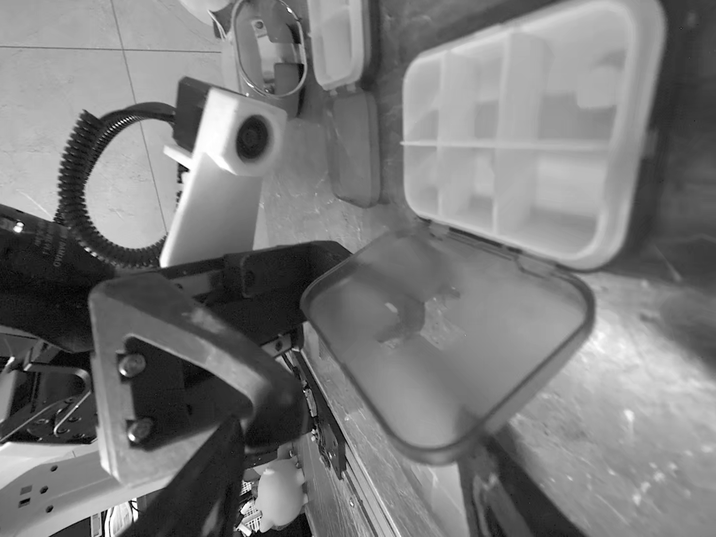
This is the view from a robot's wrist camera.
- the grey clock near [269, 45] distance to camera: 276 millimeters
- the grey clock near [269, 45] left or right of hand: Left
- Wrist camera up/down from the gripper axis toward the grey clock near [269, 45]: Up
